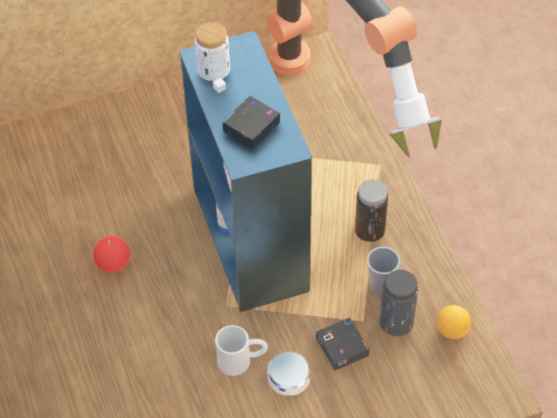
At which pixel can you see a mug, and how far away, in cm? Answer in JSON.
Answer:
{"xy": [235, 350], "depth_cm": 272.2}

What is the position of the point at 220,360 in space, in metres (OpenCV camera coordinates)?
(-0.115, 0.301, 2.666)

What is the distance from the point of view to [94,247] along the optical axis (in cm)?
281.6

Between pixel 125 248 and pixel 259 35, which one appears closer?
pixel 125 248

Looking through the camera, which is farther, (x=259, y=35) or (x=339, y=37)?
(x=339, y=37)

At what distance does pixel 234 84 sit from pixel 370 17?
0.36m

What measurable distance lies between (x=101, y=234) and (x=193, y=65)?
50.6cm

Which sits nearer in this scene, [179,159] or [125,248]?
[125,248]

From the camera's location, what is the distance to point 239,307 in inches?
108.95

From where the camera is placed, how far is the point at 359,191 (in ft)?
9.13

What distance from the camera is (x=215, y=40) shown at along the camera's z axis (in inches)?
97.73

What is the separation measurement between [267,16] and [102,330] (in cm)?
82.9

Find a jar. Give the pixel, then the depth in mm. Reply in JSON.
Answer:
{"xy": [371, 211], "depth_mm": 2786}

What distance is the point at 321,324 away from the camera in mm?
2762

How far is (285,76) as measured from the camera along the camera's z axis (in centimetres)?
316.8

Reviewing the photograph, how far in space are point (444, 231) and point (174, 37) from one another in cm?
101.5

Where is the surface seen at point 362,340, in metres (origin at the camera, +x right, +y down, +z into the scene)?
(0.169, 0.265, 2.706)

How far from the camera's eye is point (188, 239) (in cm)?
289.1

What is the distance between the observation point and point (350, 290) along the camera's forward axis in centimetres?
281.0
